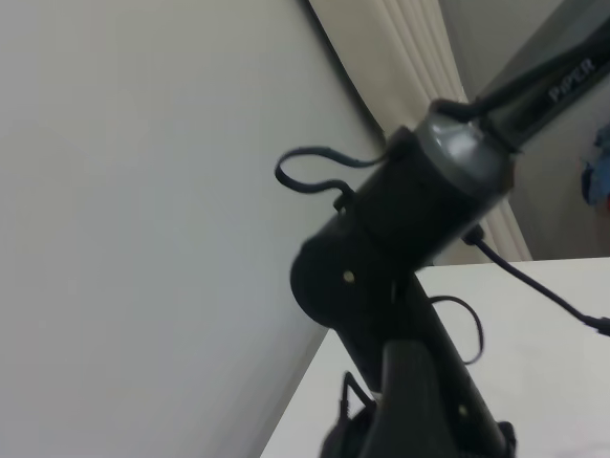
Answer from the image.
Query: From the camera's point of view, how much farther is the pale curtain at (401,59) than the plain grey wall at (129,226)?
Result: about 0.280 m
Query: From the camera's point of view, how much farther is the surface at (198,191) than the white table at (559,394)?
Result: about 0.107 m
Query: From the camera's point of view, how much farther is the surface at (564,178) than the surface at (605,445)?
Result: about 0.681 m
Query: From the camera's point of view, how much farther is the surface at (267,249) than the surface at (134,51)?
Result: about 0.164 m
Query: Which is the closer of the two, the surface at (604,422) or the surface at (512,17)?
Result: the surface at (604,422)
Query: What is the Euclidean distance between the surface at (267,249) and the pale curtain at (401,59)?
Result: about 0.350 m
